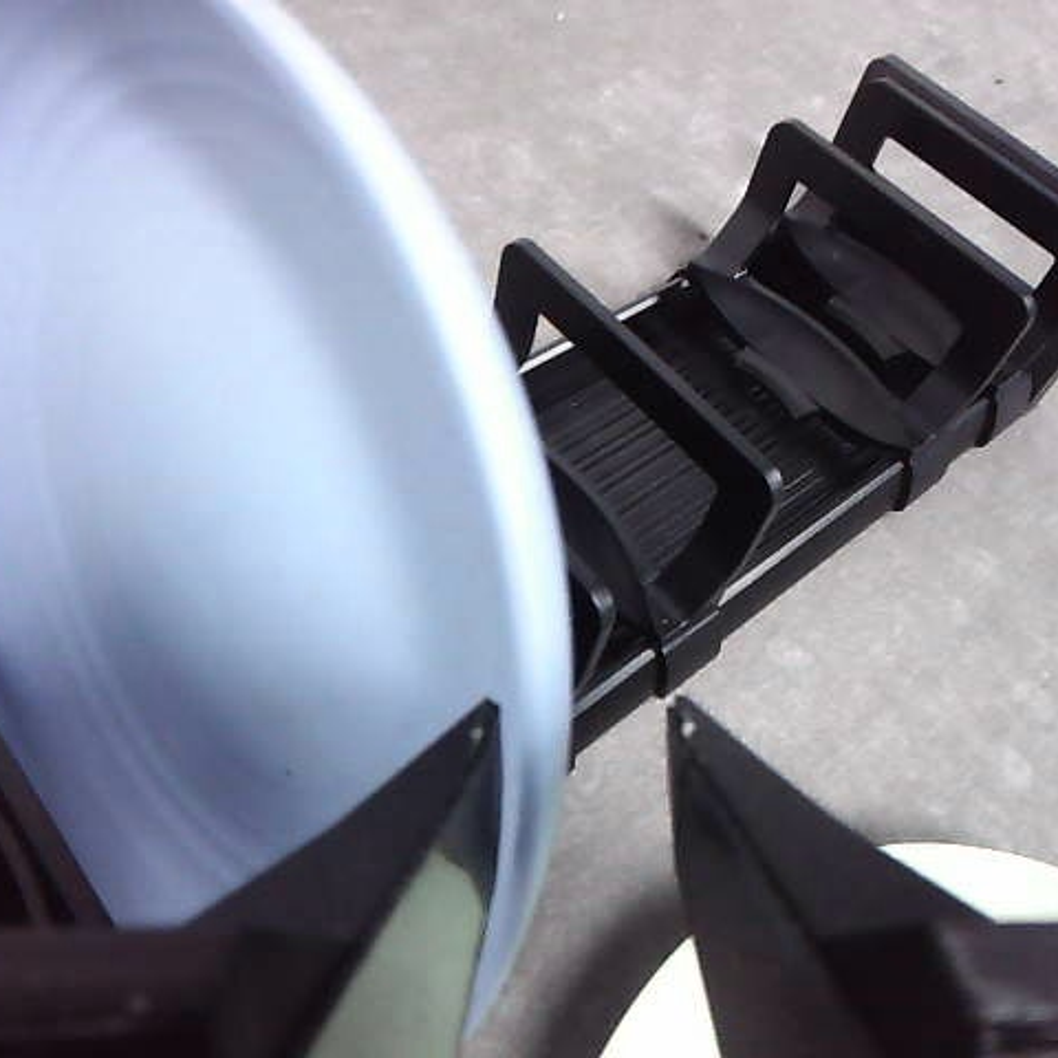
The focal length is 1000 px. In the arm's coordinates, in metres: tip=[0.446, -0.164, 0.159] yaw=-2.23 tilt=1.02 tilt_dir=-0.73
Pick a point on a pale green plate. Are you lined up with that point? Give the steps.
Pale green plate: at (988, 871)
Going straight down, the gripper lands at: (519, 992)
Error right in the picture: about 0.114 m
Error up in the picture: about 0.026 m
Picture right, in the arm's axes = (cos(yaw), sin(yaw)) = (cos(-2.23), sin(-2.23)) = (-0.612, -0.790)
Picture up, in the arm's axes = (-sin(yaw), cos(yaw)) = (0.790, -0.612)
Move = error right * picture right + error up * picture up = 0.114 * (-0.612, -0.790) + 0.026 * (0.790, -0.612) = (-0.049, -0.106) m
Goal = tip + move = (0.446, -0.164) + (-0.049, -0.106) = (0.397, -0.270) m
Length of the move = sqrt((-0.049)^2 + (-0.106)^2) = 0.117 m
Lined up (within 0.02 m)? 0.117 >= 0.02, so no
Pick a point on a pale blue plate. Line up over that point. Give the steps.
Pale blue plate: at (153, 439)
Going straight down, the gripper lands at: (519, 992)
Error right in the picture: about -0.082 m
Error up in the picture: about 0.075 m
Picture right, in the arm's axes = (cos(yaw), sin(yaw)) = (cos(-2.23), sin(-2.23)) = (-0.612, -0.790)
Picture up, in the arm's axes = (-sin(yaw), cos(yaw)) = (0.790, -0.612)
Move = error right * picture right + error up * picture up = -0.082 * (-0.612, -0.790) + 0.075 * (0.790, -0.612) = (0.109, 0.019) m
Goal = tip + move = (0.446, -0.164) + (0.109, 0.019) = (0.555, -0.145) m
Length of the move = sqrt(0.109^2 + 0.019^2) = 0.111 m
Lined up to begin with (within 0.02 m)? 0.111 >= 0.02, so no
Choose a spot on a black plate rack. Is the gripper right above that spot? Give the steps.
Black plate rack: at (858, 289)
Going straight down, the gripper lands at: (519, 992)
Error right in the picture: about 0.109 m
Error up in the picture: about 0.226 m
Picture right, in the arm's axes = (cos(yaw), sin(yaw)) = (cos(-2.23), sin(-2.23)) = (-0.612, -0.790)
Picture up, in the arm's axes = (-sin(yaw), cos(yaw)) = (0.790, -0.612)
Move = error right * picture right + error up * picture up = 0.109 * (-0.612, -0.790) + 0.226 * (0.790, -0.612) = (0.112, -0.224) m
Goal = tip + move = (0.446, -0.164) + (0.112, -0.224) = (0.558, -0.388) m
Length of the move = sqrt(0.112^2 + (-0.224)^2) = 0.250 m
Lined up (within 0.02 m)? 0.250 >= 0.02, so no
